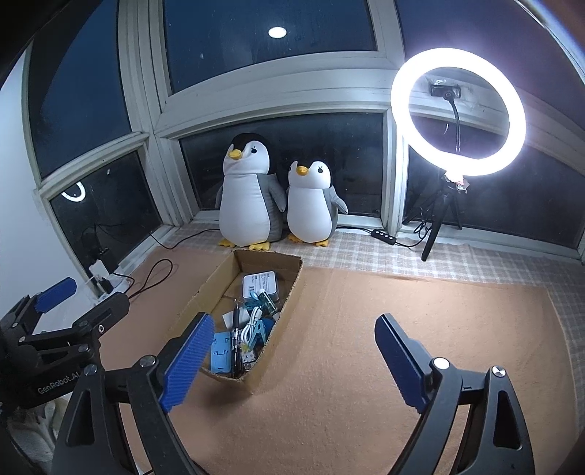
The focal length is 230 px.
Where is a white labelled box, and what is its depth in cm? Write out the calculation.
Location: (260, 283)
Edges: (242, 286), (277, 286)
Size in pixels = 277 - 242 = 35 px
Real size ≈ 7.0 cm
Distance = focal length * real size / size in pixels = 230 * 7.0 / 35 = 46.0 cm
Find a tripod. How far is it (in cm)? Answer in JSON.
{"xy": [456, 111], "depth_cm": 27.8}
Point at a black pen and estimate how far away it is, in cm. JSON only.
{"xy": [237, 339], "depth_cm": 34.8}
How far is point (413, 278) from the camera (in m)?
0.43
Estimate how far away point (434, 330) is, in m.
0.33
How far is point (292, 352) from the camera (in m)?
0.35
